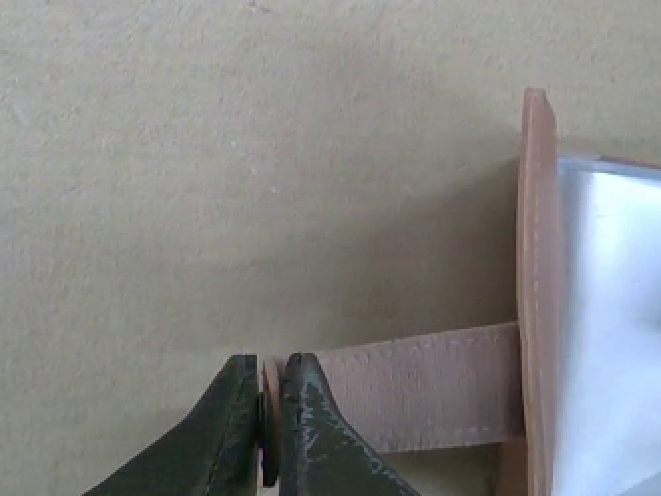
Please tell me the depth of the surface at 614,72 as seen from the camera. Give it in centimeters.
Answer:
Somewhere near 21.8 cm.
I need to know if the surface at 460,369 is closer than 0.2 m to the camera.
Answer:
yes
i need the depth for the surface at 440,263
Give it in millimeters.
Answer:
Roughly 204 mm from the viewpoint.
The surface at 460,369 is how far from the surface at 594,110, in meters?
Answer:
About 0.098 m apart.
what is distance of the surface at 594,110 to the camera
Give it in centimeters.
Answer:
21.6 cm or so.
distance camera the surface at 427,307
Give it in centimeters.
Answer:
It's roughly 20.3 cm from the lens.
